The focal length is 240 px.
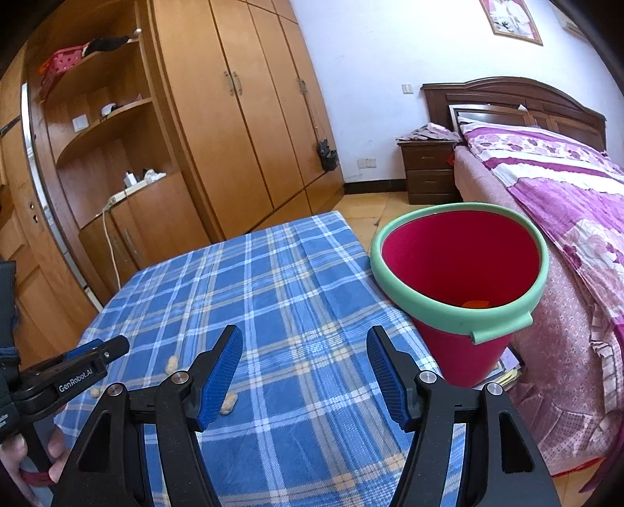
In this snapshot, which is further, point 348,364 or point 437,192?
point 437,192

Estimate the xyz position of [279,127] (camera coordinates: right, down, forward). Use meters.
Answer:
(-0.166, -0.870, 1.316)

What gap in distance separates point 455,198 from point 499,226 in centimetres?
162.0

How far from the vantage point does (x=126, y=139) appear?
0.873 meters

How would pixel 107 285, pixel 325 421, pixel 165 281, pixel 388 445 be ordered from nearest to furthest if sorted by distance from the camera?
pixel 388 445
pixel 325 421
pixel 165 281
pixel 107 285

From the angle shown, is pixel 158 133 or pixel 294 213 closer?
pixel 158 133

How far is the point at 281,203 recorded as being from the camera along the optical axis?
54.96 inches

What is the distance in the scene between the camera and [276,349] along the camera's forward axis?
0.241m

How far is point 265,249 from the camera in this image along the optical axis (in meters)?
0.451

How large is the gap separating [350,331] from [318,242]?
0.207 metres

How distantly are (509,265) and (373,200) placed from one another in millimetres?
1885

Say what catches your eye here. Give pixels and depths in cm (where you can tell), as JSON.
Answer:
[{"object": "purple cover", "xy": [546, 187]}, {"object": "bin", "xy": [460, 288], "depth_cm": 40.0}]

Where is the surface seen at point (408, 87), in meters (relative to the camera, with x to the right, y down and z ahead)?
(0.863, -1.517, 1.474)

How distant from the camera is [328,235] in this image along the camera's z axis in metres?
0.432

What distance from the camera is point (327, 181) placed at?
6.309 feet

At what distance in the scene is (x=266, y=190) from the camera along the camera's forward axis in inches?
49.71

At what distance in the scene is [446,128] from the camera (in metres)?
1.430

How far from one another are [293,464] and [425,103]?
228.4 cm
